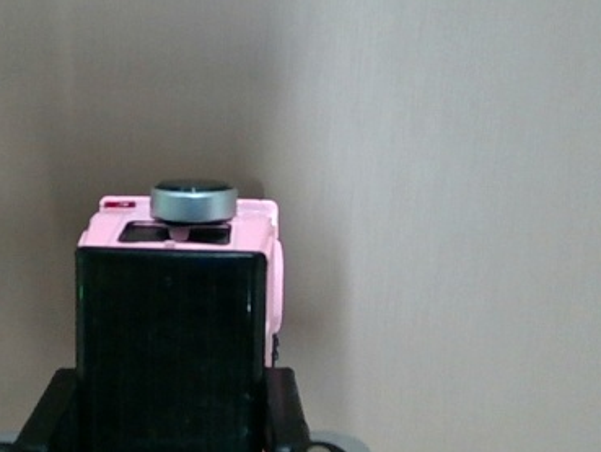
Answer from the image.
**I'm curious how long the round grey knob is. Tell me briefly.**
19 mm end to end.

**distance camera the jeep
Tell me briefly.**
About 132 mm from the camera.

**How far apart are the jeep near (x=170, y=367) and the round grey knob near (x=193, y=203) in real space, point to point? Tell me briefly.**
Roughly 35 mm.

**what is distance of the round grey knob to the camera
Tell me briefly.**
Its depth is about 141 mm.

